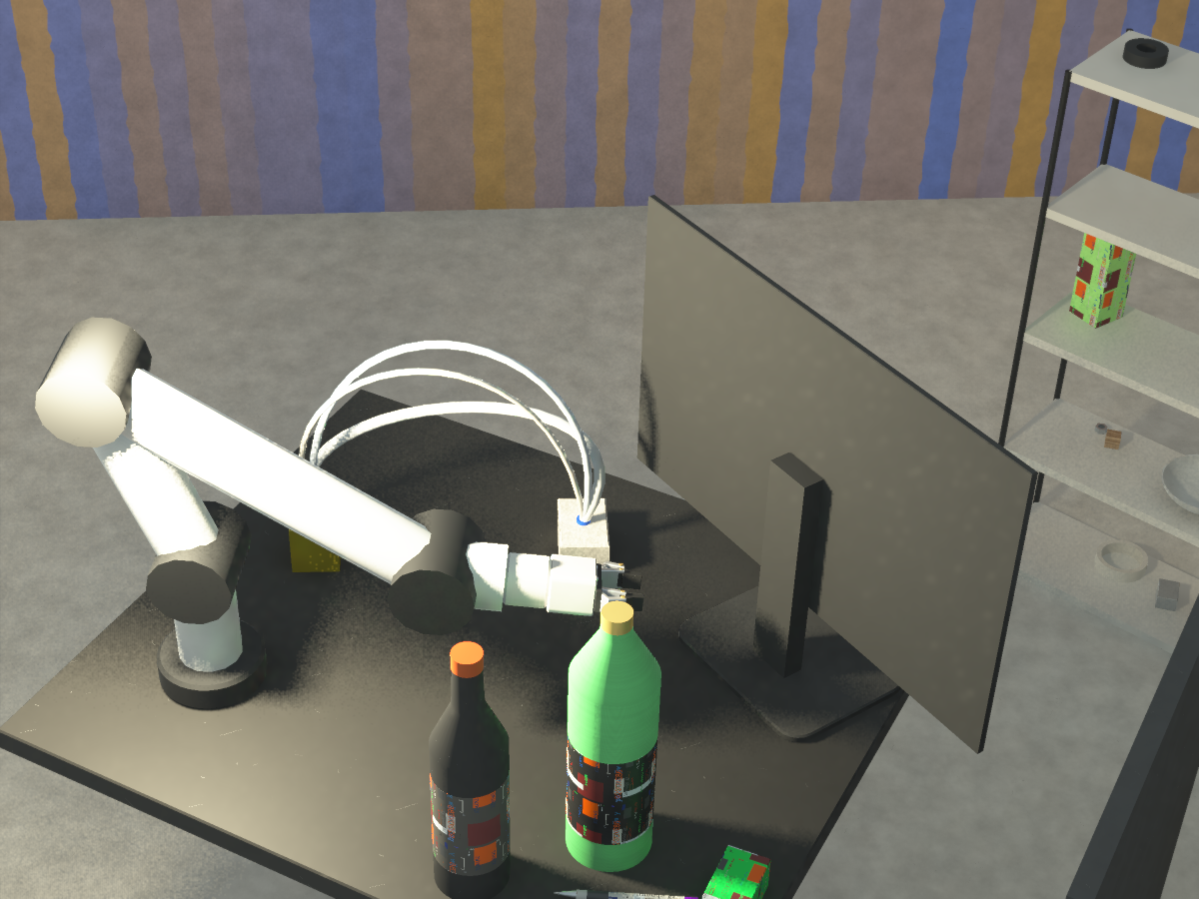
depth reading for the monitor at pixel 824,499: 2.1 m.
estimated depth of the spot at pixel 774,366: 2.1 m.
camera depth of the bottle at pixel 470,786: 1.9 m.
